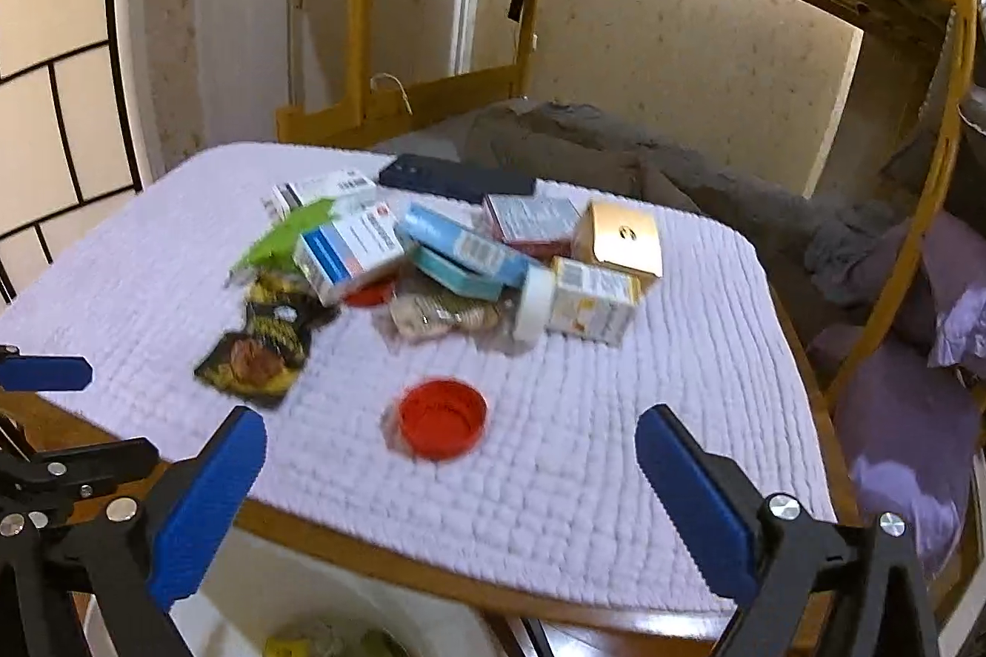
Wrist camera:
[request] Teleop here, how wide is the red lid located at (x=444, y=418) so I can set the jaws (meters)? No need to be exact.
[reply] approx. 0.05 m
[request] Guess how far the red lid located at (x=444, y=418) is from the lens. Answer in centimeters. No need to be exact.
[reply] approx. 25 cm
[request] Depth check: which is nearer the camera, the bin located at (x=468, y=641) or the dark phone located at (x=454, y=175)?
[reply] the bin
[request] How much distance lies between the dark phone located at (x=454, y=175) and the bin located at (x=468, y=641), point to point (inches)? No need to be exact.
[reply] approx. 16 in
